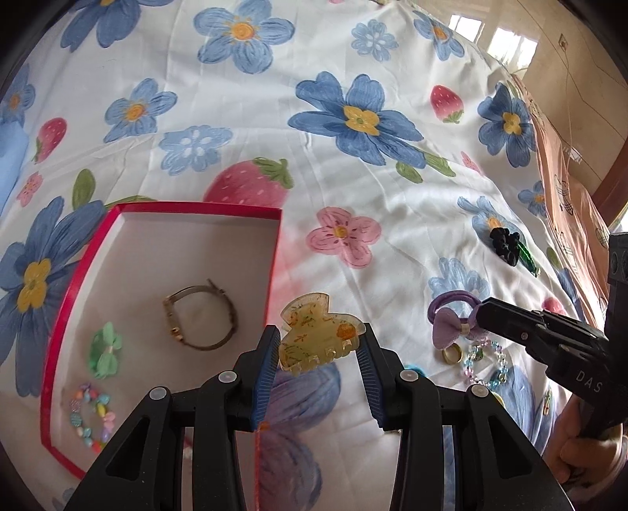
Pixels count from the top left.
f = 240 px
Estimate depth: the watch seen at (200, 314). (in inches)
7.3in

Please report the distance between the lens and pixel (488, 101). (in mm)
440mm

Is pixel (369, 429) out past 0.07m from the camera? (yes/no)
Yes

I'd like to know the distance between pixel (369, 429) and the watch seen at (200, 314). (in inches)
6.5in

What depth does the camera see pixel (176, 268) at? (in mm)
205mm

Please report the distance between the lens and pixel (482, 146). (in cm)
50.9cm

